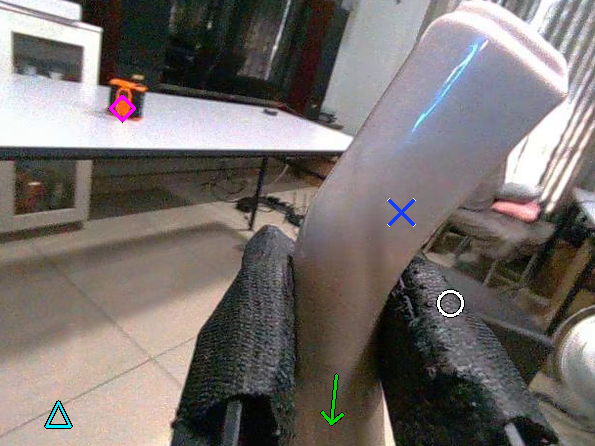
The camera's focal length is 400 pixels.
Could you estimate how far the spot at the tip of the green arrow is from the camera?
7.9 cm
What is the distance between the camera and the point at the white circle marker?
6.8 cm
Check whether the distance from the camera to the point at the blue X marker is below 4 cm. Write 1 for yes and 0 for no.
0
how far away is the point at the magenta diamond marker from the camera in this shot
89.7 cm
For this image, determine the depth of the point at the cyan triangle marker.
89.4 cm
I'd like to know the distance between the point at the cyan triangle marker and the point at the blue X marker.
108.9 cm
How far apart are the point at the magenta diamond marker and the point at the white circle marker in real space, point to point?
97.2 cm
